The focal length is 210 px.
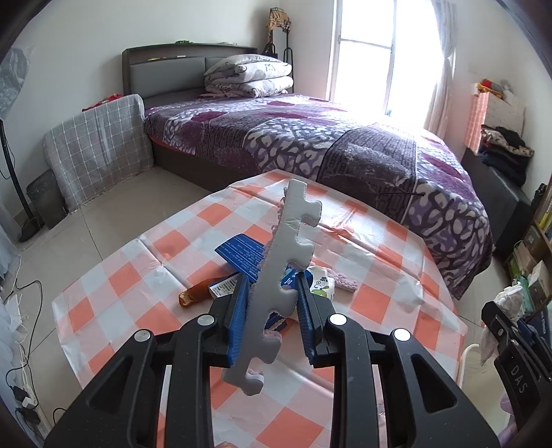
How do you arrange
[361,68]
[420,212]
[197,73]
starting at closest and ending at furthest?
[420,212], [197,73], [361,68]

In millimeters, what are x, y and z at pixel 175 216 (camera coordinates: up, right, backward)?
(26, -206, -421)

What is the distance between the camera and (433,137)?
1.108 metres

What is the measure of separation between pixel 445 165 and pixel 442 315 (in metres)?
0.627

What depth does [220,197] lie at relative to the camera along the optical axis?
47.3 centimetres

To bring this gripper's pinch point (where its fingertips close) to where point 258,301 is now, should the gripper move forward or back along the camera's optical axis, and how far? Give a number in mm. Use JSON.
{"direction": "back", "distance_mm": 26}

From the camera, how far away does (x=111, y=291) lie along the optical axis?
26.8cm

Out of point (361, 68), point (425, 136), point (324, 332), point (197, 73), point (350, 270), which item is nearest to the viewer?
point (324, 332)

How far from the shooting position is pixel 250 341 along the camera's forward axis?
0.099 metres

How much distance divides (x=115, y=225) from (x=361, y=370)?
1.034 metres

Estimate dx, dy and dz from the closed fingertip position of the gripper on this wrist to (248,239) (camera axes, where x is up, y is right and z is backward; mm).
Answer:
(18, -35, -193)

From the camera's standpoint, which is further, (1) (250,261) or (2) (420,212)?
(2) (420,212)

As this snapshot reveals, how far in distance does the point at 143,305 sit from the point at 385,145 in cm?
77.6

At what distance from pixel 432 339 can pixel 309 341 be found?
1.023ft

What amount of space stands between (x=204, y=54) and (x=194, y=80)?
0.309 meters

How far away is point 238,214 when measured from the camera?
42.7 centimetres

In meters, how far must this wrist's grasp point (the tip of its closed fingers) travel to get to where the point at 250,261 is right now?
0.157

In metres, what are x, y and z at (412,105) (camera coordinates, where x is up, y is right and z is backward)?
(1.391, 1.582, -1.709)

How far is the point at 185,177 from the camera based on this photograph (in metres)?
1.067

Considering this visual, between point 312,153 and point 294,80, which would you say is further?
point 294,80

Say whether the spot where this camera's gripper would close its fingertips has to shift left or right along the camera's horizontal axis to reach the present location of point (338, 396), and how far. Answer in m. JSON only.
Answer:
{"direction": "right", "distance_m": 0.020}

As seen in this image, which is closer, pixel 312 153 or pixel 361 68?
pixel 312 153

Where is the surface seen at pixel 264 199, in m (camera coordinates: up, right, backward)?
(0.064, -0.017, -0.464)

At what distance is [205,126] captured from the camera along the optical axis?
77.2 centimetres

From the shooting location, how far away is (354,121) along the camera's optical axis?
0.910 metres

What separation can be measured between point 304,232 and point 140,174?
1.227 m

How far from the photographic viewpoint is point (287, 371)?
0.214 meters
